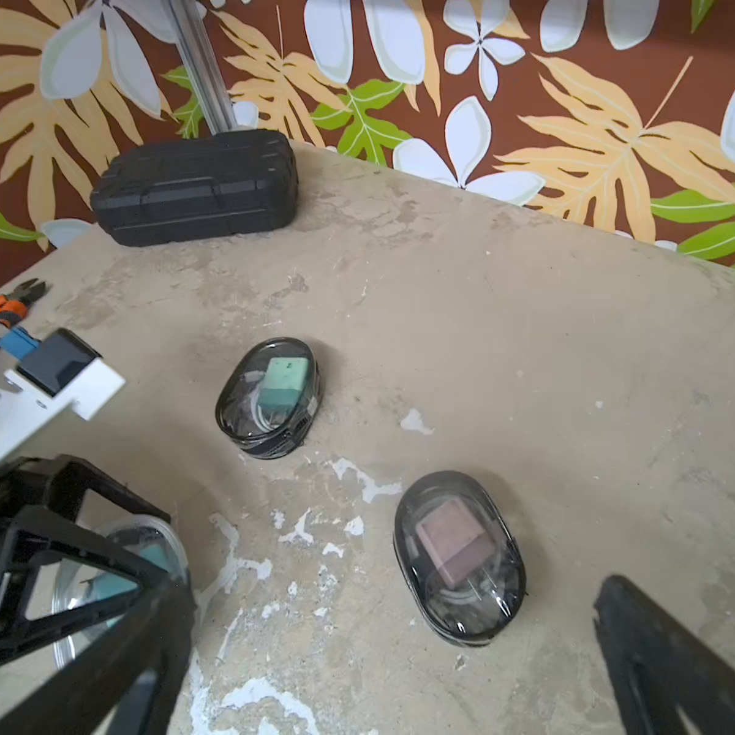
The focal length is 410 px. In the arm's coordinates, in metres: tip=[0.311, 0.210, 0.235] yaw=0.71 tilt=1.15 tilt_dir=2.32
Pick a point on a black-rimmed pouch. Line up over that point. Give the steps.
Black-rimmed pouch: at (269, 397)
Going straight down, the gripper lands at: (423, 682)
Gap right in the image ≈ -0.129 m
Gap up in the image ≈ 0.192 m
Image right, in the arm's axes = (cos(yaw), sin(yaw)) = (cos(0.71), sin(0.71)) = (0.758, 0.652)
Image up, in the arm's axes = (-sin(yaw), cos(yaw)) = (-0.652, 0.758)
Move = gap right × image right + gap up × image up = -0.129 × (0.758, 0.652) + 0.192 × (-0.652, 0.758) = (-0.223, 0.061) m
Goal = tip + move = (0.311, 0.210) + (-0.223, 0.061) = (0.088, 0.271) m
Length of the move = √((-0.223)² + 0.061²) = 0.231 m
Lined up to begin with (within 0.02 m)? 0.231 ≥ 0.02, so no
